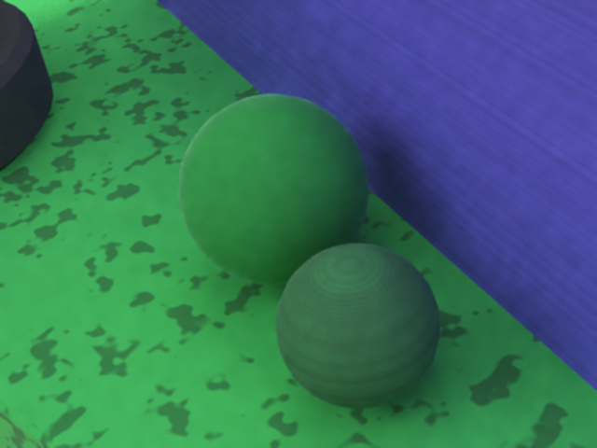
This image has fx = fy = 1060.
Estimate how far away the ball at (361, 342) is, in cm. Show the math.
True span ≈ 4.1 cm
Edges: (342, 244), (374, 406)
Span in pixels = √((374 − 342)² + (406 − 244)²) = 165 px
Depth = focal length × true span / span in pixels = 1060 × 4.1 / 165 = 26.3 cm
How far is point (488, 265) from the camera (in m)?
0.301
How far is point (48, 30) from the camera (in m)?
0.487
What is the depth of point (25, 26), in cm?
41.7
